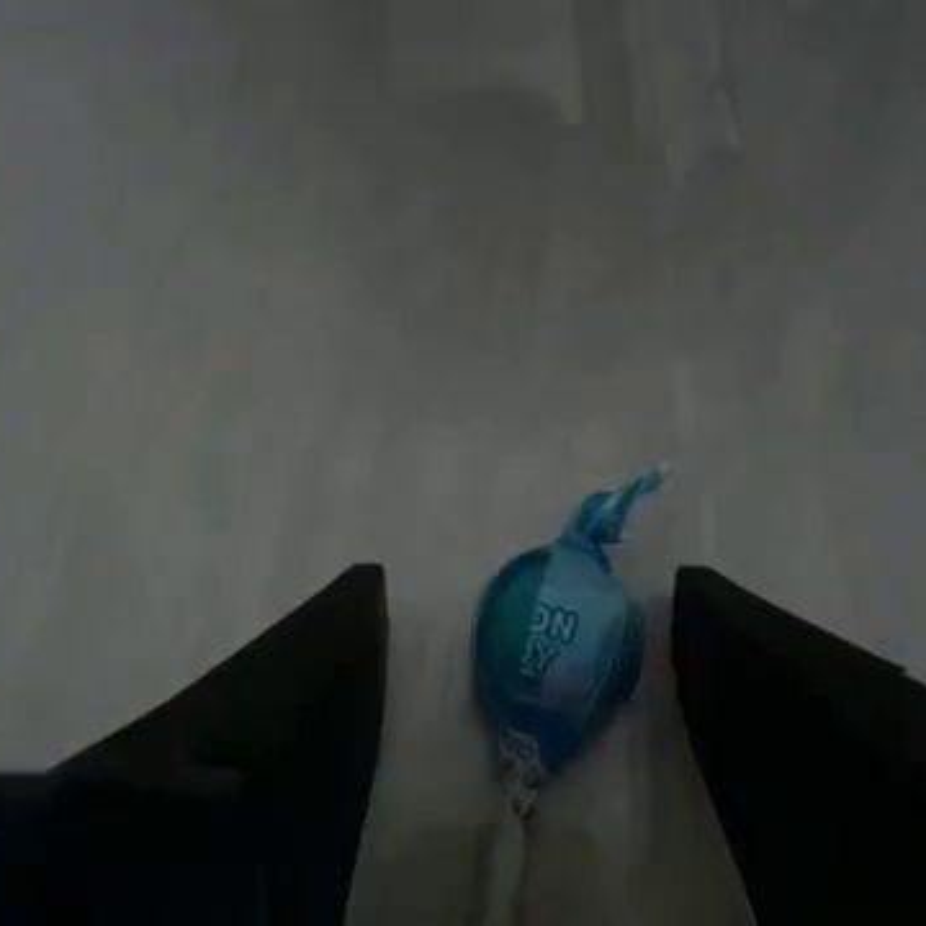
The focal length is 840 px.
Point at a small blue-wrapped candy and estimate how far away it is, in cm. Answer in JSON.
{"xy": [551, 641], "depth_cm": 10.0}
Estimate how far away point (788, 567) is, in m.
0.12
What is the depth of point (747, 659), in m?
0.08
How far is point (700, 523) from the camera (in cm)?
11.9
